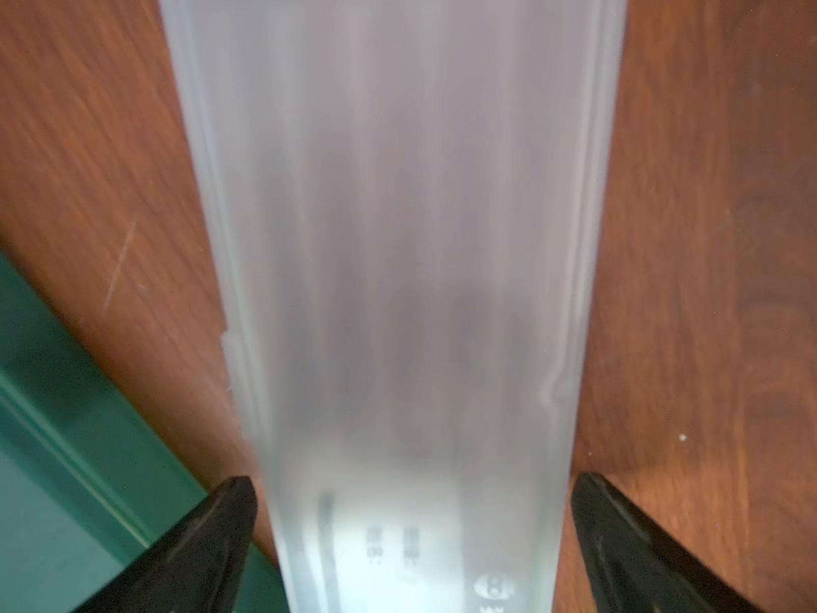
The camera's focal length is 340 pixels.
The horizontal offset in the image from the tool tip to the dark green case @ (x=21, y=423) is 10 cm to the left.
